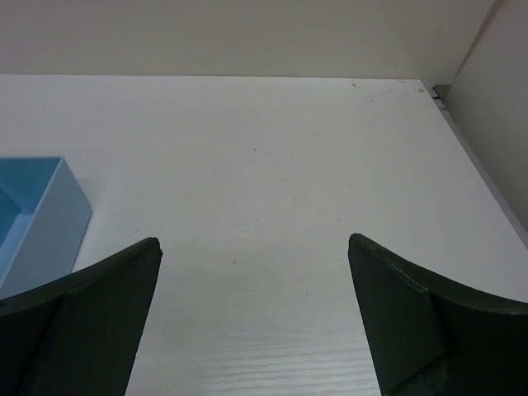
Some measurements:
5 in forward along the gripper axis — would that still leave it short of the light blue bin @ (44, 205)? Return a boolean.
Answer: false
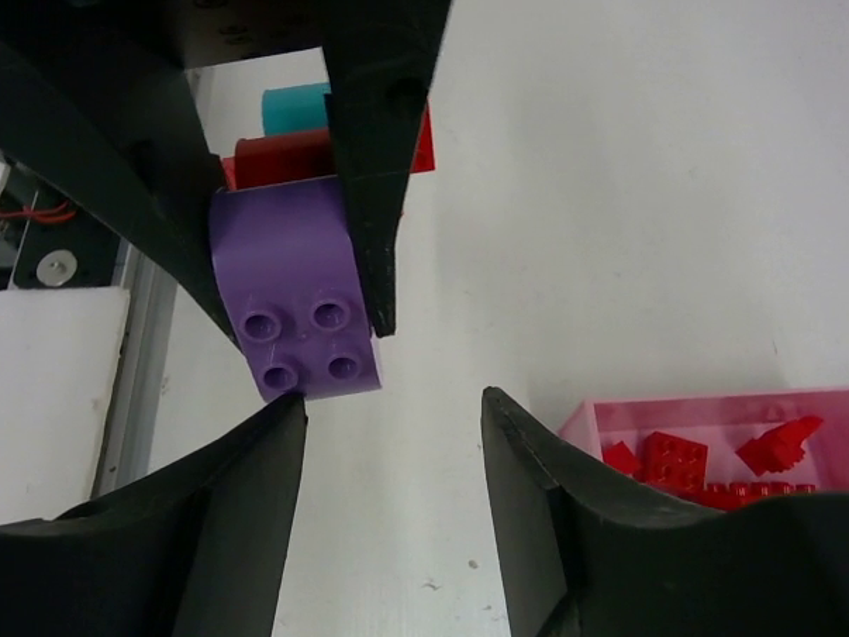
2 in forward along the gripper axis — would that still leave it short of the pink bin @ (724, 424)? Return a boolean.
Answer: true
